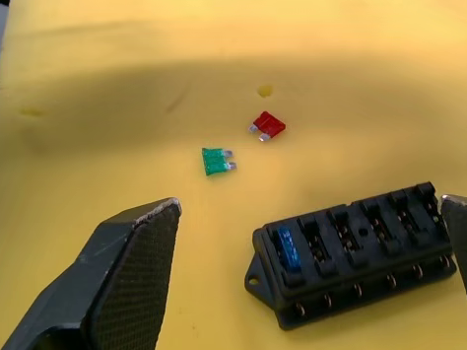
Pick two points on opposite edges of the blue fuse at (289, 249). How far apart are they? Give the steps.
Physical size: about 2.1 cm
Edges: (283, 227), (295, 270)
Size in the image = sqrt((295 - 283)^2 + (270 - 227)^2) = 45 px
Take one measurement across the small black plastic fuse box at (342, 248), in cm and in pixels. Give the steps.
Physical size: about 4.9 cm
Edges: (331, 208), (359, 306)
Size in the image = sqrt((359 - 331)^2 + (306 - 208)^2) = 102 px
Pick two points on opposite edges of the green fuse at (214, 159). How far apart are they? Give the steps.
Physical size: about 1.9 cm
Edges: (203, 162), (232, 156)
Size in the image = sqrt((232 - 203)^2 + (162 - 156)^2) = 30 px
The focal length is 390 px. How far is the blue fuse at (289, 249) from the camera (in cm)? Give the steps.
Distance from the camera = focal length * physical size / size in the image = 390 * 2.1 / 45 = 18.2 cm
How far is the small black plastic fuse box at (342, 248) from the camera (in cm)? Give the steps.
Distance from the camera = focal length * physical size / size in the image = 390 * 4.9 / 102 = 18.7 cm
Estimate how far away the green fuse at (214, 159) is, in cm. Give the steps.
Distance from the camera = focal length * physical size / size in the image = 390 * 1.9 / 30 = 24.7 cm
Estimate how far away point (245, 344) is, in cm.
17.9
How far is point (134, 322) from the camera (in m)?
0.071
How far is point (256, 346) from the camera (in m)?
0.179
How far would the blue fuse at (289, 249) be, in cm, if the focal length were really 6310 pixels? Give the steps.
Distance from the camera = focal length * physical size / size in the image = 6310 * 2.1 / 45 = 294.5 cm
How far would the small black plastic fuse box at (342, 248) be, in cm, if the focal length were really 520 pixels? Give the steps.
Distance from the camera = focal length * physical size / size in the image = 520 * 4.9 / 102 = 25.0 cm
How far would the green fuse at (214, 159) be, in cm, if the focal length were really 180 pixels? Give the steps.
Distance from the camera = focal length * physical size / size in the image = 180 * 1.9 / 30 = 11.4 cm
